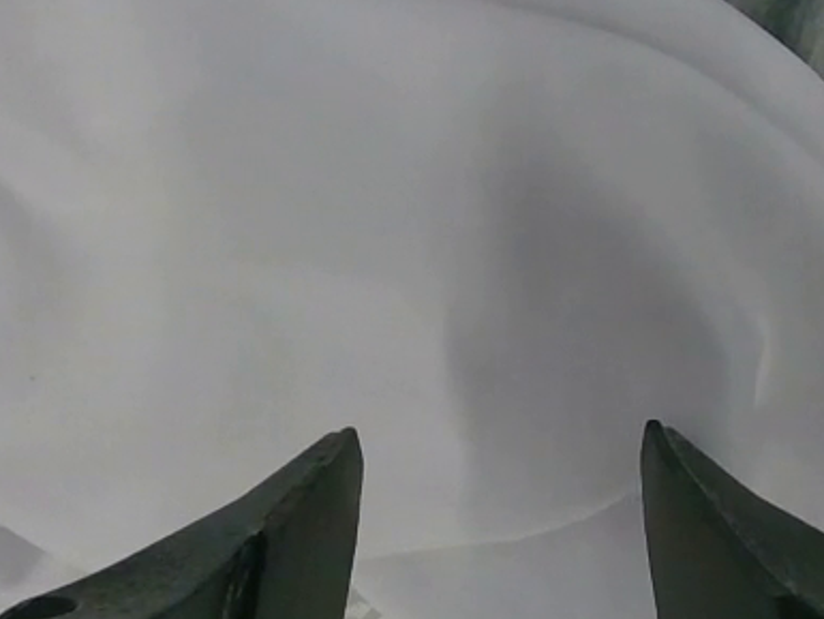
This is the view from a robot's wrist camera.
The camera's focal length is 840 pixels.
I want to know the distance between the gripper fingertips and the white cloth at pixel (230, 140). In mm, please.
Estimated at 98mm.
